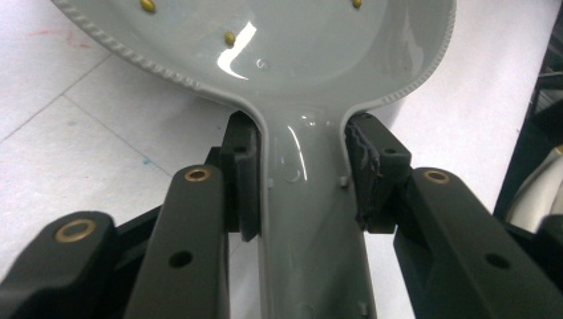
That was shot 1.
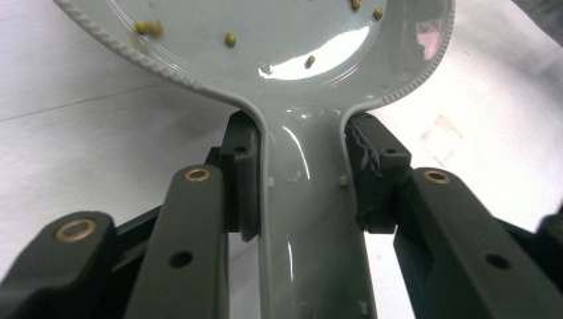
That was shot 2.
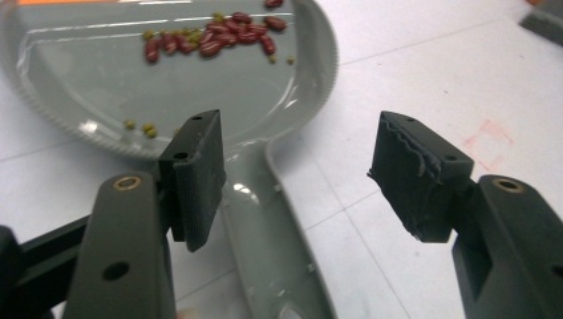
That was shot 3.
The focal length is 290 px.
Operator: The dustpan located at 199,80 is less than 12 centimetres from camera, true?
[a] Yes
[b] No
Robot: b
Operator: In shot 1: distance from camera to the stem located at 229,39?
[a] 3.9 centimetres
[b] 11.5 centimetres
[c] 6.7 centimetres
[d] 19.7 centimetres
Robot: b
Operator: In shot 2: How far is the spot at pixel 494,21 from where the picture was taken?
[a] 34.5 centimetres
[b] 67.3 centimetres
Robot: a
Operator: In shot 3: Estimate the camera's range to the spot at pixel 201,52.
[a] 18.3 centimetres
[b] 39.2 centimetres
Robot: a
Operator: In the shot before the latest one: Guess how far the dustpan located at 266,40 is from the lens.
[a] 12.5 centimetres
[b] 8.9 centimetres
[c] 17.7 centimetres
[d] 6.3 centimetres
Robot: a
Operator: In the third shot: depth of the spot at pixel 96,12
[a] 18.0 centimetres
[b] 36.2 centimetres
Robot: a
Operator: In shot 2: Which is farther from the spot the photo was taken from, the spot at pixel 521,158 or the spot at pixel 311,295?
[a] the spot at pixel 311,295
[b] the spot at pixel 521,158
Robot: b
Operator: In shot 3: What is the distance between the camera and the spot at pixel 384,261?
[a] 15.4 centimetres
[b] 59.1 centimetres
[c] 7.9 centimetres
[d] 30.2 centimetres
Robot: a
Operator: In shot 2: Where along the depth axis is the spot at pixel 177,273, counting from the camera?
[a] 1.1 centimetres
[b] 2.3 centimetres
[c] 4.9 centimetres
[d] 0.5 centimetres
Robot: c
